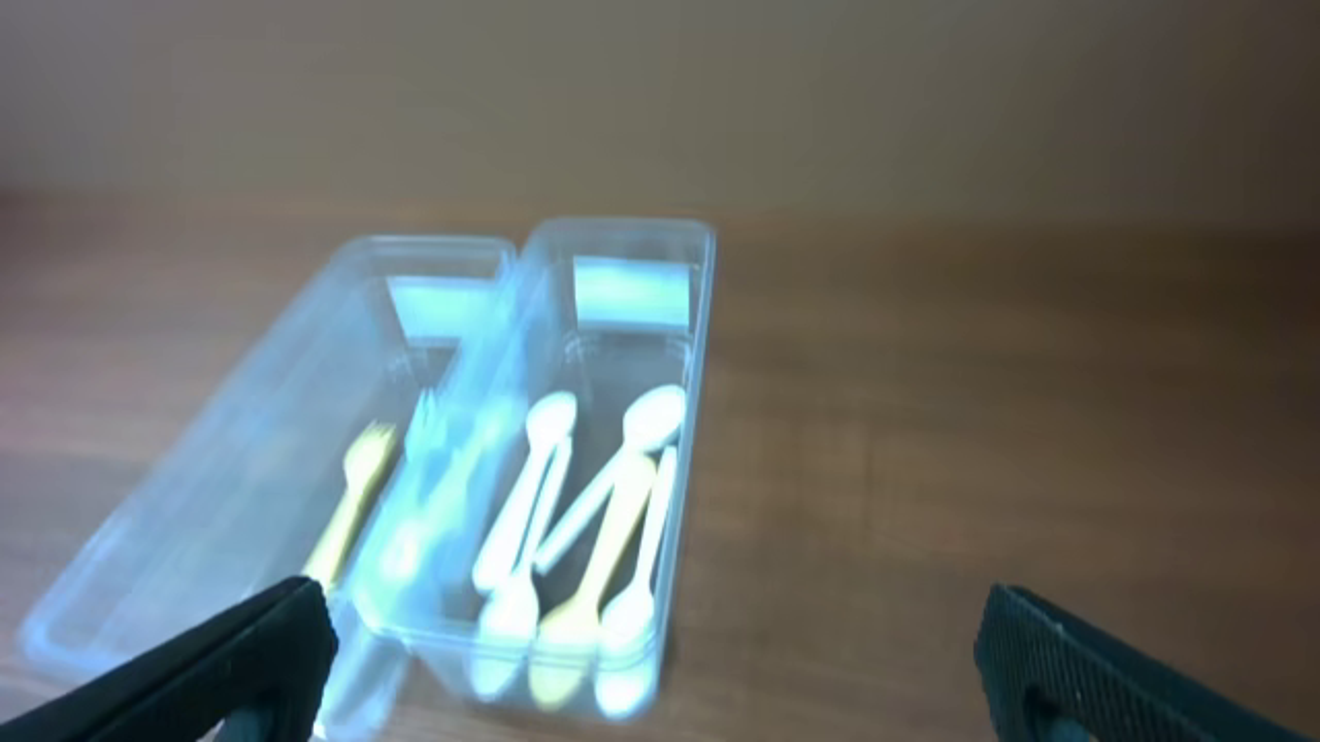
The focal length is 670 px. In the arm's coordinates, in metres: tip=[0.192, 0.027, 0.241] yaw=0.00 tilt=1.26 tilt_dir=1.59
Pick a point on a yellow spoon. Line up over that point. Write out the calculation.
Yellow spoon: pixel (570, 625)
Spot straight below the gripper: below the picture
Offset right in the picture: about -0.054 m
Offset up in the picture: about 0.121 m
Picture right, in the arm's axes = (cos(yaw), sin(yaw)) = (cos(0.00), sin(0.00)) = (1.000, 0.000)
Picture up, in the arm's axes = (-sin(yaw), cos(yaw)) = (0.000, 1.000)
Move = offset right * picture right + offset up * picture up = -0.054 * (1.000, 0.000) + 0.121 * (0.000, 1.000) = (-0.054, 0.121) m
Target = tip + move = (0.192, 0.027) + (-0.054, 0.121) = (0.138, 0.148) m
Distance to move = sqrt((-0.054)^2 + 0.121^2) = 0.133 m
Lined up before the move (within 0.02 m)? 0.133 >= 0.02, so no
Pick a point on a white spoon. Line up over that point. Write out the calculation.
White spoon: pixel (551, 415)
Spot straight below the gripper: below the picture
Offset right in the picture: about -0.084 m
Offset up in the picture: about 0.280 m
Picture right, in the arm's axes = (cos(yaw), sin(yaw)) = (cos(0.00), sin(0.00)) = (1.000, 0.000)
Picture up, in the arm's axes = (-sin(yaw), cos(yaw)) = (0.000, 1.000)
Move = offset right * picture right + offset up * picture up = -0.084 * (1.000, 0.000) + 0.280 * (0.000, 1.000) = (-0.084, 0.280) m
Target = tip + move = (0.192, 0.027) + (-0.084, 0.280) = (0.108, 0.307) m
Distance to move = sqrt((-0.084)^2 + 0.280^2) = 0.292 m
Lined up before the move (within 0.02 m)? 0.292 >= 0.02, so no
